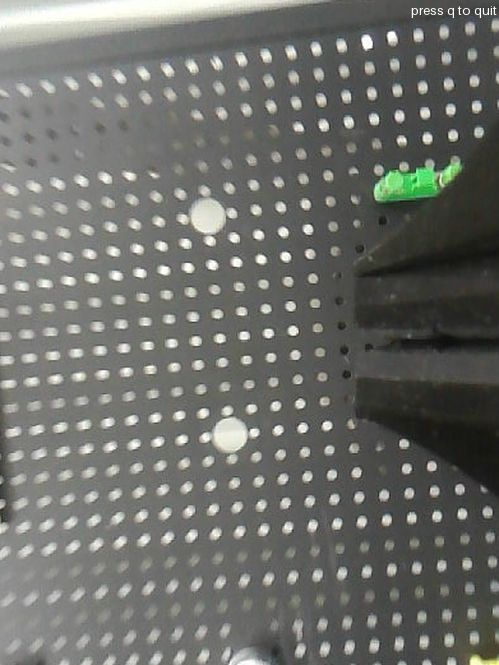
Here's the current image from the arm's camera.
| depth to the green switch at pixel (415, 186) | 37.4 cm |
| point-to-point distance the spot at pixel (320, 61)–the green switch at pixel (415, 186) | 10.3 cm |
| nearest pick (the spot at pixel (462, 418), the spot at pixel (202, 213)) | the spot at pixel (462, 418) |
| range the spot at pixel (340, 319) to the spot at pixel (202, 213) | 11.1 cm |
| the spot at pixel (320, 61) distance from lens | 40.2 cm |
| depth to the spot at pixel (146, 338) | 40.7 cm |
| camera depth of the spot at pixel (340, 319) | 40.1 cm |
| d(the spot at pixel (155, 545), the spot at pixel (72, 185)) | 23.9 cm |
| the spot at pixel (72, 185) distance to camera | 41.0 cm |
